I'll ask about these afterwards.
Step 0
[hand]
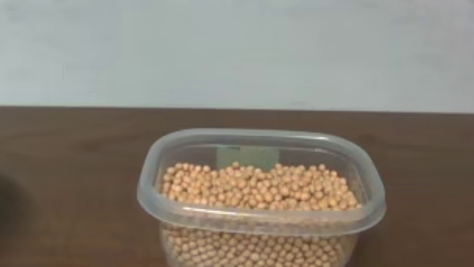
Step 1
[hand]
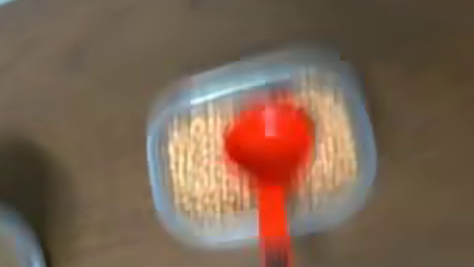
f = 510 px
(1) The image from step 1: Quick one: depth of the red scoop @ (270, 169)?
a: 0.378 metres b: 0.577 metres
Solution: a: 0.378 metres
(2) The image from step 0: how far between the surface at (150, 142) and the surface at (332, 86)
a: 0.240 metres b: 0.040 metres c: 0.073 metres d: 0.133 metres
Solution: a: 0.240 metres
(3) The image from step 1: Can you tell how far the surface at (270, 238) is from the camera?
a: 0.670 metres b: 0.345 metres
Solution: b: 0.345 metres
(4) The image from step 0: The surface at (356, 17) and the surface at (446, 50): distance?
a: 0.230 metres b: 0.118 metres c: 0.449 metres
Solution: b: 0.118 metres
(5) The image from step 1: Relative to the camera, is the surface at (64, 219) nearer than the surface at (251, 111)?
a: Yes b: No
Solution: b: No
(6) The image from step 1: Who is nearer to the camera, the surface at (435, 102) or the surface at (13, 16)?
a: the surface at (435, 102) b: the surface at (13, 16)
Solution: a: the surface at (435, 102)
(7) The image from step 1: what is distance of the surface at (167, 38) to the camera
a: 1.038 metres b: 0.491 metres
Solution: b: 0.491 metres
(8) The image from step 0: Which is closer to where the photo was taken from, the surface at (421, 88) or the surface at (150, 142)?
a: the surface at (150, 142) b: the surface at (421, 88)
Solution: a: the surface at (150, 142)
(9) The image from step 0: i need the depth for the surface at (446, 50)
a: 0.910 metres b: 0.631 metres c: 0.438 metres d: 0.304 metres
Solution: b: 0.631 metres
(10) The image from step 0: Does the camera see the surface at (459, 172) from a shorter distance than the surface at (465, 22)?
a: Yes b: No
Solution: a: Yes
